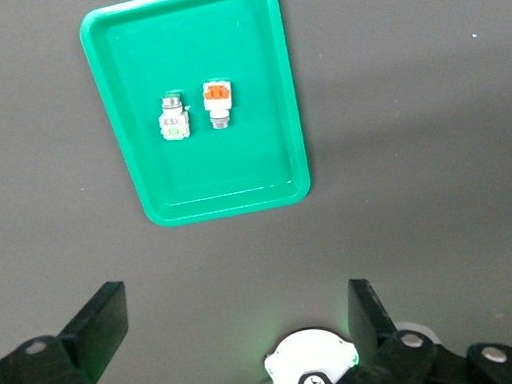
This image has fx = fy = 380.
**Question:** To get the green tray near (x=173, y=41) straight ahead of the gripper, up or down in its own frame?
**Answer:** up

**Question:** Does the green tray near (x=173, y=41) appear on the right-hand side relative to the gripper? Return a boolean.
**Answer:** false

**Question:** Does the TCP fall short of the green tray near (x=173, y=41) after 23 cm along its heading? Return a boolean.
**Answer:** true

